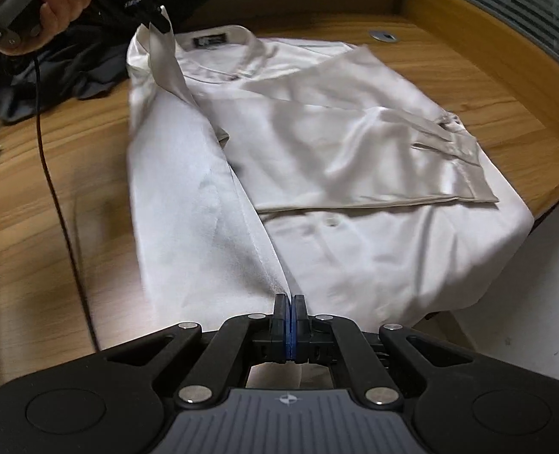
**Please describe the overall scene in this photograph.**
A white garment lies spread on a brown wooden surface, with part of it raised near the upper left, where a hand is partly visible. A dark gripper extends across the bottom of the view, and a black cable hangs on the left. Some dark fabric is visible in the upper left corner.

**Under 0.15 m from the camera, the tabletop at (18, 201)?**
no

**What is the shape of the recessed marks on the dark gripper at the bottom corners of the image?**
Oval

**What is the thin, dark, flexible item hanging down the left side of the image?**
A black cable

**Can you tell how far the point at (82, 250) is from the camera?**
roughly 0.226 m

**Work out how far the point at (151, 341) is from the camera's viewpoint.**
roughly 0.074 m

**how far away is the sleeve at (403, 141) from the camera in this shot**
roughly 0.306 m

